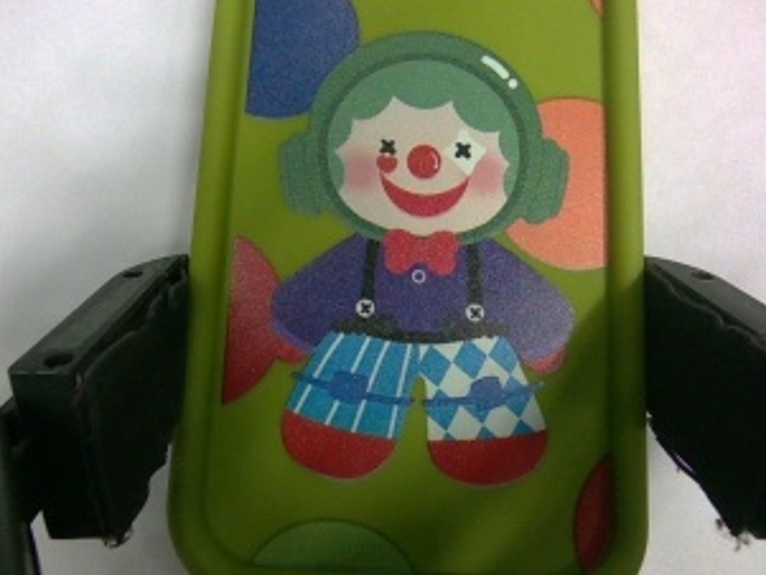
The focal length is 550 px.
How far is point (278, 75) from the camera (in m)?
0.089
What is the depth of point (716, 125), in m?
0.105
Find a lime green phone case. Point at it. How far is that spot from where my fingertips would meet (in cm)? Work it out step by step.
Where the fingertips would meet: at (403, 306), depth ≈ 11.4 cm
Lime green phone case: at (410, 436), depth ≈ 8.0 cm
Ahead = object depth - fingertip depth = 8.0 - 11.4 = -3.4 cm
Right of the fingertips ≈ -0.2 cm
Down from the fingertips ≈ 1.7 cm
Distance = √(ahead² + right² + down²) = √((-3.4)² + (-0.2)² + 1.7²) = 3.8 cm
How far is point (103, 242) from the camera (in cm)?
10.5
